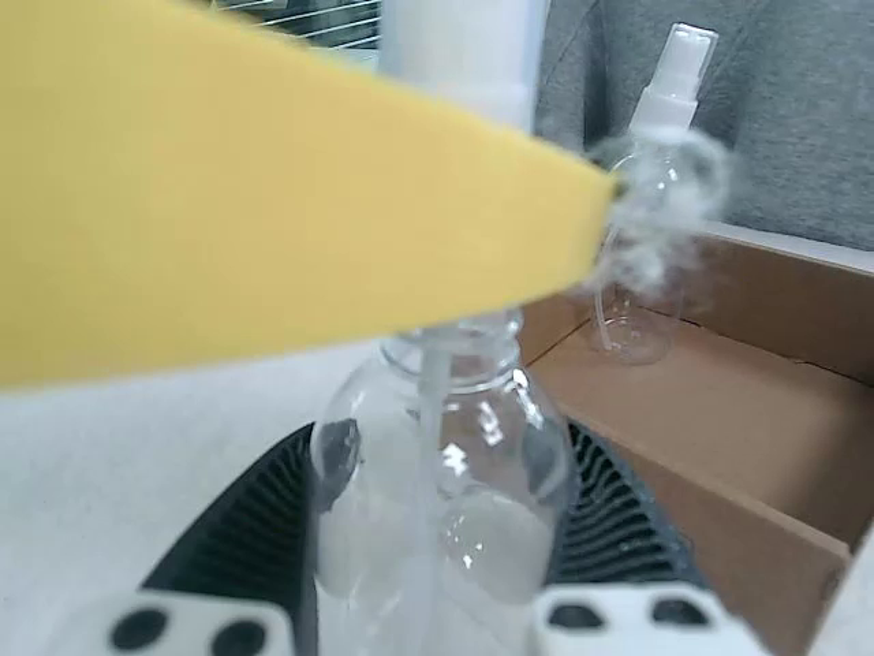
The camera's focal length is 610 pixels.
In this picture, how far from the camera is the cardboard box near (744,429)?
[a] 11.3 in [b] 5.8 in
a

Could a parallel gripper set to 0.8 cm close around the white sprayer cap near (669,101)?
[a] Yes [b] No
b

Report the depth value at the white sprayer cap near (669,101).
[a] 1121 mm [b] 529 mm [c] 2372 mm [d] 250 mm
d

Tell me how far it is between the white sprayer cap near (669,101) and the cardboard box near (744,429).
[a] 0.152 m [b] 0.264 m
a

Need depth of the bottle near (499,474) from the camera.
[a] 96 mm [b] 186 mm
a

